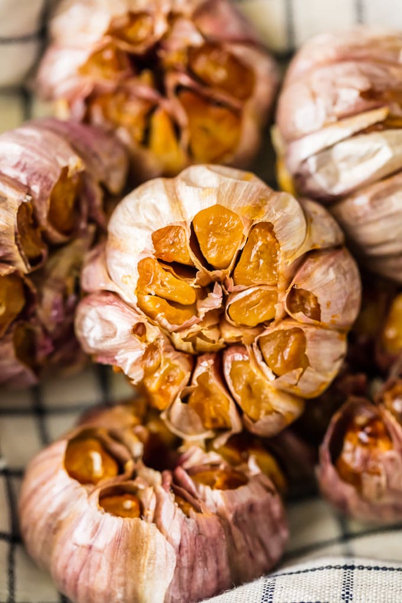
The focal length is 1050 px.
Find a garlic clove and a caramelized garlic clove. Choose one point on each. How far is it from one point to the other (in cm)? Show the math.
Garlic clove: pixel (257, 395), depth ≈ 19.3 cm
Caramelized garlic clove: pixel (300, 357), depth ≈ 19.1 cm
Offset in the image plane ≈ 1.0 cm
Depth offset = 19.3 − 19.1 = 0.2 cm
Distance = √(offset in the image plane² + depth offset²) = √(1.0² + 0.2²) = 1.0 cm
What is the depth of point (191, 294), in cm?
18.5
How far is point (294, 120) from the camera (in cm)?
21.0
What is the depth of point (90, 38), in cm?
21.9
